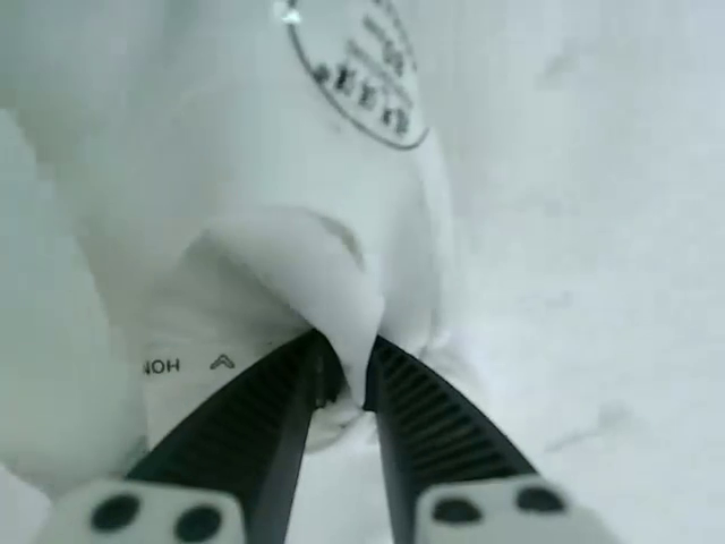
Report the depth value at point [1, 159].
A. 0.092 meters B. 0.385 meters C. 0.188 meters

A.

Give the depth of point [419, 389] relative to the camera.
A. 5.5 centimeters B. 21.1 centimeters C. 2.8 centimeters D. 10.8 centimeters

D.

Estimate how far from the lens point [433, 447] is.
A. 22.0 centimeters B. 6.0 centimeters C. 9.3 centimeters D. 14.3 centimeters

C.

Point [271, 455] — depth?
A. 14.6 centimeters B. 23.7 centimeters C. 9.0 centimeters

C.

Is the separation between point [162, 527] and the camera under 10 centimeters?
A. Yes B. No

A.

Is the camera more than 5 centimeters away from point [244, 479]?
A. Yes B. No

A.

